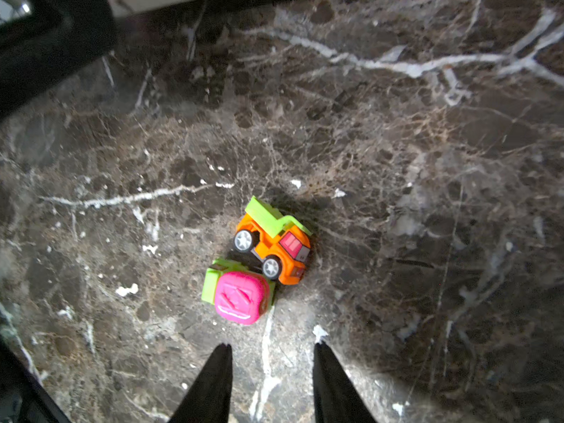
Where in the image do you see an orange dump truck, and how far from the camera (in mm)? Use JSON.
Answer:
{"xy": [273, 248], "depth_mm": 132}

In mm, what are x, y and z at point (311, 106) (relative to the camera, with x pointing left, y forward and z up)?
(-20, 165, 66)

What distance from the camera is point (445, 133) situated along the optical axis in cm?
13.4

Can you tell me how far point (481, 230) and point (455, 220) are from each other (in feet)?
0.036

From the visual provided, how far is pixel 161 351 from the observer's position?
18.7 centimetres

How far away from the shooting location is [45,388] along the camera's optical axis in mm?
239

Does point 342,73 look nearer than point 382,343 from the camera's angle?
No

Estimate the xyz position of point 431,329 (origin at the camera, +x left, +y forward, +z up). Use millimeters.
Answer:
(-76, 125, -56)

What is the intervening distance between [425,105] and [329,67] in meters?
0.065

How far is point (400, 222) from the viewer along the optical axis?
13.6 cm

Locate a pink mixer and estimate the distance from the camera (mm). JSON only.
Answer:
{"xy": [239, 295], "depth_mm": 129}

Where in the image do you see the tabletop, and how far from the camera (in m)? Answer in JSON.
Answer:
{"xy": [410, 146], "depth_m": 0.139}

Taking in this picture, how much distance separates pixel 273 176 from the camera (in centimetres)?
16.9

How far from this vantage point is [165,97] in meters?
0.223

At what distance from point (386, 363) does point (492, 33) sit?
0.171m

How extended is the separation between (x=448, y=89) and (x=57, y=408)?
1.378 ft

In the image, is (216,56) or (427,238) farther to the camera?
(216,56)

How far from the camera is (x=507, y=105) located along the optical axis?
126 millimetres

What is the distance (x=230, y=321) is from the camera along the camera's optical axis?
0.548ft

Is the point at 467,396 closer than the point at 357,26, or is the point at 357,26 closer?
the point at 467,396
